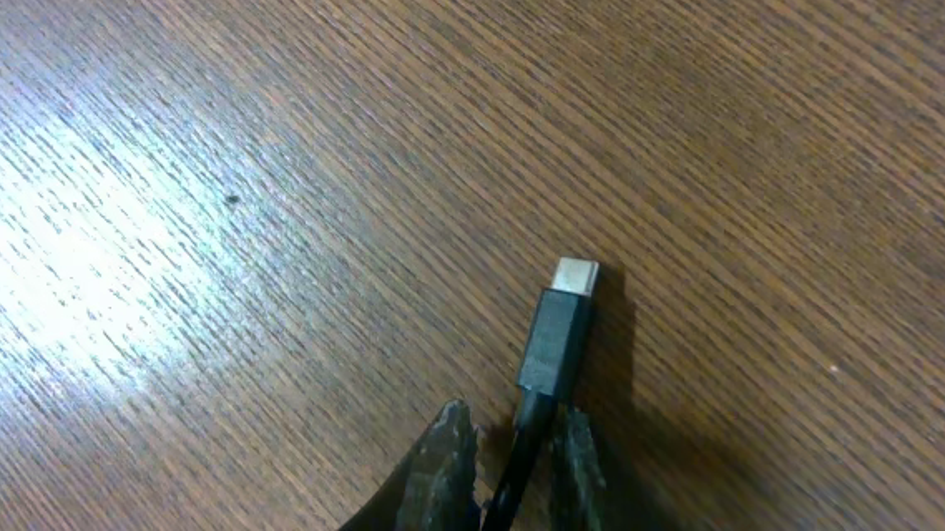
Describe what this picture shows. A black cable with a silver-tipped plug lies between two dark gripper fingers over a brown wood-grain table with a bright glare on the left.
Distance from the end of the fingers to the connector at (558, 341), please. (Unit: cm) about 1.7 centimetres
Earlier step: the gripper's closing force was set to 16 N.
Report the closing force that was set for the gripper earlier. The gripper's closing force was set to 16 N.
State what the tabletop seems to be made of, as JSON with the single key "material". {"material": "wood or wood-effect laminate"}
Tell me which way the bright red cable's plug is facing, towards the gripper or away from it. The cable is black; its plug faces away.
